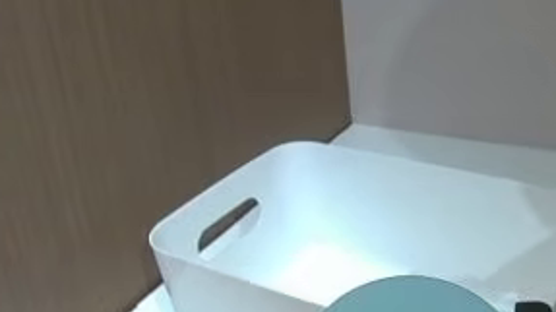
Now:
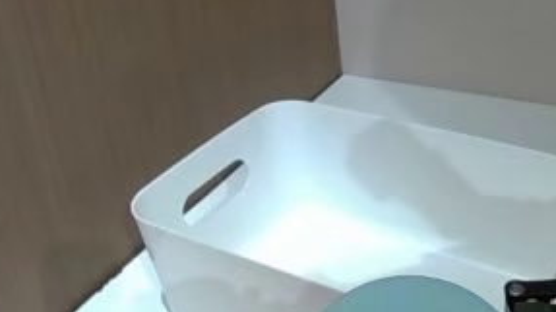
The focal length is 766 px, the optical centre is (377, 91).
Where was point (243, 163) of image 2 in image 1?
[256, 202]
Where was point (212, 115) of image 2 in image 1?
[226, 157]
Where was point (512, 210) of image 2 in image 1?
[516, 244]
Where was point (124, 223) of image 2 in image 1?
[141, 260]
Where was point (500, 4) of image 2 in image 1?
[504, 51]
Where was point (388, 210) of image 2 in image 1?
[396, 246]
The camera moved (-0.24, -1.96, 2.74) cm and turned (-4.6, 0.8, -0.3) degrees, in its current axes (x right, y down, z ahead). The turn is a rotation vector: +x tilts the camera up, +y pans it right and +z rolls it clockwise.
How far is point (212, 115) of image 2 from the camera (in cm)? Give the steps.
Same point in image 1: (226, 157)
Lens distortion: small
Without the rotation = (226, 157) rotated by (4.6, -0.8, 0.3) degrees = (215, 95)
Disparity in y = 95 − 115 = -20 px
Pixels from centre = 95 − 91 = 4 px
Depth = (focal length × move down − pixels from centre × move ahead) / disparity = (766 × (-1.96) − 4 × 2.74) / (-20) = (-1501.36 − 10.96) / (-20) = -1512.32 / (-20) = 75.6 cm
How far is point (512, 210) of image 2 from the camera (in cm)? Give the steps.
Same point in image 1: (516, 244)
Lens distortion: small
Without the rotation = (516, 244) rotated by (4.6, -0.8, 0.3) degrees = (503, 181)
Disparity in y = 181 − 210 = -29 px
Pixels from centre = 181 − 91 = 90 px
Depth = (focal length × move down − pixels from centre × move ahead) / disparity = (766 × (-1.96) − 90 × 2.74) / (-29) = (-1501.36 − 246.6) / (-29) = -1747.96 / (-29) = 60.3 cm
